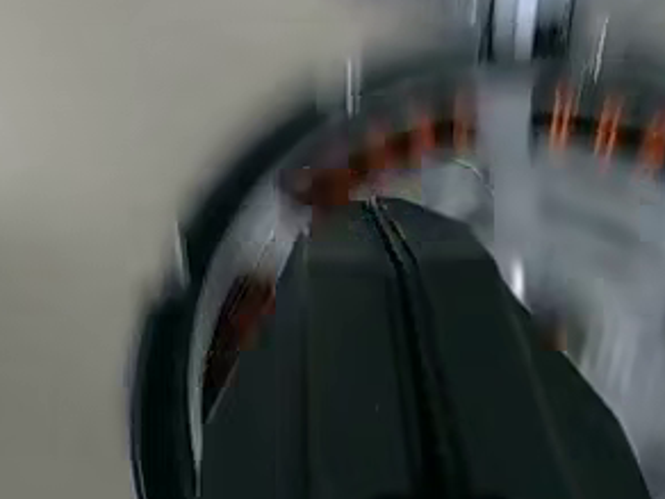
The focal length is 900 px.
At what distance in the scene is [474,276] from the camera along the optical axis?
7.6cm

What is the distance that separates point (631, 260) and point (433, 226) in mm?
43

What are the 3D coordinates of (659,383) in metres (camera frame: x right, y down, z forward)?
(0.039, 0.016, 0.114)

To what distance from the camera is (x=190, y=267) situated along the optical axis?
0.12 m

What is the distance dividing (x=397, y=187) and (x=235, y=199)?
0.073 feet

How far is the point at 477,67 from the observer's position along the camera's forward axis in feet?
0.40

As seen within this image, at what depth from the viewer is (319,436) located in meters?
0.06

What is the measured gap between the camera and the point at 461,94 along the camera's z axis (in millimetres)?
124

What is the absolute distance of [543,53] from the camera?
0.392 ft

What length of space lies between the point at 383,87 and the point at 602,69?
0.097 feet

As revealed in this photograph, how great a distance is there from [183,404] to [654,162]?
6.7 centimetres

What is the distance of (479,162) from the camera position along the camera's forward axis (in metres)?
0.12

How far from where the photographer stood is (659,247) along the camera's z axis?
11.6 centimetres

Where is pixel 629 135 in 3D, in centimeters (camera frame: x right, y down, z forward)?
(3.8, -1.5, 11.7)

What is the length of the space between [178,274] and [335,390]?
0.199 feet

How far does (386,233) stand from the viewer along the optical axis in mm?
81

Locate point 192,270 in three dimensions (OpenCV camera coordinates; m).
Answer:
(-0.019, 0.003, 0.121)
